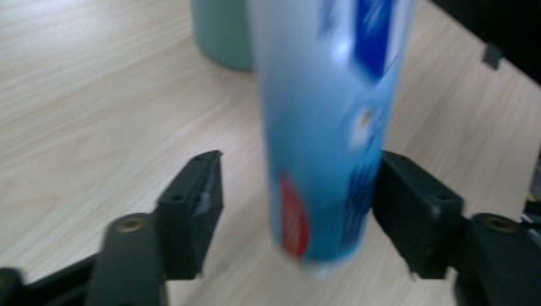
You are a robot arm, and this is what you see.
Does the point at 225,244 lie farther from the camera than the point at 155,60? nope
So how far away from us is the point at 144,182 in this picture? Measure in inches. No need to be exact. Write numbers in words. six inches
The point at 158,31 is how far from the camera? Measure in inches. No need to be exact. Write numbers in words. eight inches
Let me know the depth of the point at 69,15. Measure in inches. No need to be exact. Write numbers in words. eight inches
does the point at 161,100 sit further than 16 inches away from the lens nope
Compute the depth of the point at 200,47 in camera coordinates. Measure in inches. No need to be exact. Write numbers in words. eight inches
